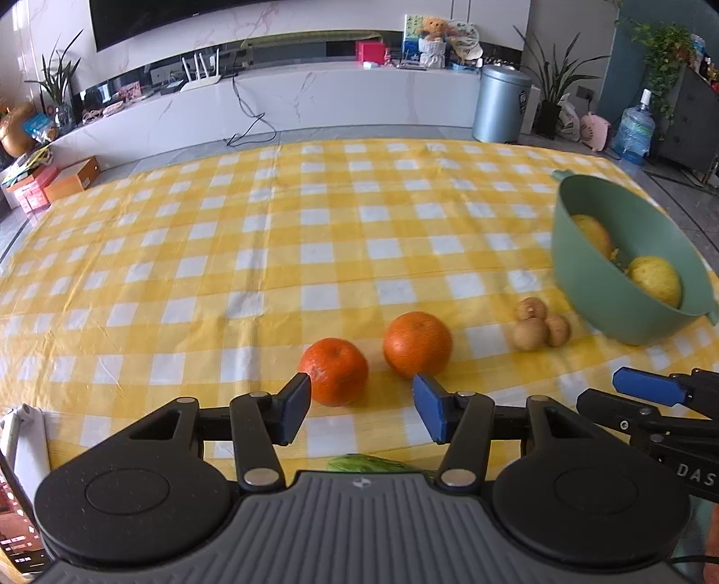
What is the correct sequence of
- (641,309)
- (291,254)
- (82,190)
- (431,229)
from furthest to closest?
1. (82,190)
2. (431,229)
3. (291,254)
4. (641,309)

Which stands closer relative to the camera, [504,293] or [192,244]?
[504,293]

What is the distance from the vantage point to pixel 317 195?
0.373 meters

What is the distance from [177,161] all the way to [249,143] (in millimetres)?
365

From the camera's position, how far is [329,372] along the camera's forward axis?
0.194 m

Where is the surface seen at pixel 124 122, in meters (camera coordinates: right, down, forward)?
(-1.213, -0.912, 1.222)

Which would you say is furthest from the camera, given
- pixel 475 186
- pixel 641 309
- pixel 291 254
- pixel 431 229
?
pixel 475 186

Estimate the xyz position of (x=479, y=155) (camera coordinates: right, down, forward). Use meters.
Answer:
(0.184, -0.226, 0.465)

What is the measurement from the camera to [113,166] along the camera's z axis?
1.376 m

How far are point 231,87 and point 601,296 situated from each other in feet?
5.409

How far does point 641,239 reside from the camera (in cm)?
29.0

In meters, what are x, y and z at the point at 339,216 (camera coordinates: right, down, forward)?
(-0.023, -0.088, 0.346)

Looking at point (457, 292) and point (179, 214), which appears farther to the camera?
point (179, 214)

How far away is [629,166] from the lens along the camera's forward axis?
1608 mm

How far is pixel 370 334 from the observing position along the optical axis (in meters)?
0.251

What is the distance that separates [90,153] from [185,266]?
5.982 feet

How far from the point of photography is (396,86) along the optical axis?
139.0cm

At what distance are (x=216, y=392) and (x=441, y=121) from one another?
1.755 meters

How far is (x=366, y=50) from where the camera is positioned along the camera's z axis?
1.360m

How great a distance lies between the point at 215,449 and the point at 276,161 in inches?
14.96

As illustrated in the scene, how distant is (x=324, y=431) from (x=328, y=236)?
0.629 ft

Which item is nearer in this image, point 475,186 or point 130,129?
point 475,186

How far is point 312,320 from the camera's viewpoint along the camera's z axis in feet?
0.849
